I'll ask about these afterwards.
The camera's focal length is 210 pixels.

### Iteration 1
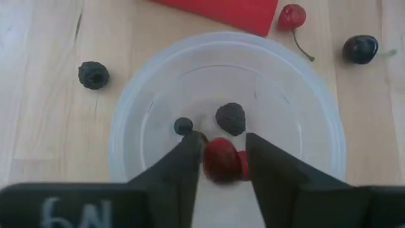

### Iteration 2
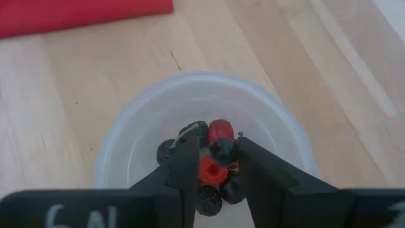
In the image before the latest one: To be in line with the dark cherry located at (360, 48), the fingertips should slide 13 centimetres to the right.
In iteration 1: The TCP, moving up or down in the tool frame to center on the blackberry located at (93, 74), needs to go 3 centimetres up.
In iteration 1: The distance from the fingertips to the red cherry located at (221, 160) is 1 centimetre.
